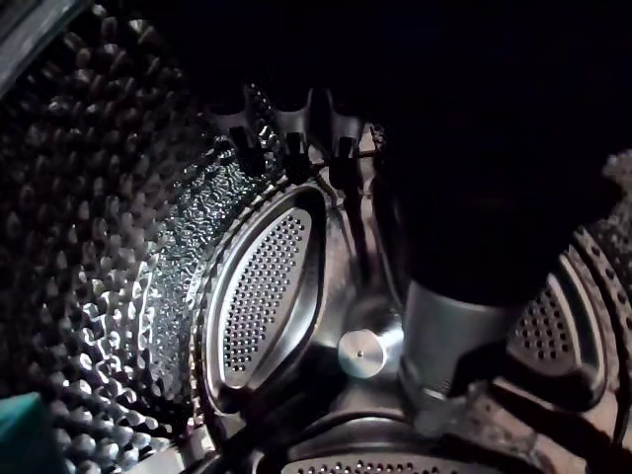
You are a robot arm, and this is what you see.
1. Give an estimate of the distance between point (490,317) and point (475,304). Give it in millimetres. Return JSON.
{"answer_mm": 4}
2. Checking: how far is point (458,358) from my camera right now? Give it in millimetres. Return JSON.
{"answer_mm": 72}
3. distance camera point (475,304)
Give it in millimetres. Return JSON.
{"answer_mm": 61}
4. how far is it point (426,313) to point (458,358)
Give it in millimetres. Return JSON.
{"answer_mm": 14}
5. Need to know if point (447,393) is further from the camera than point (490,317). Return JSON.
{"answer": true}
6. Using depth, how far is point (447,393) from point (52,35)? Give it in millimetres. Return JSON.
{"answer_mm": 187}
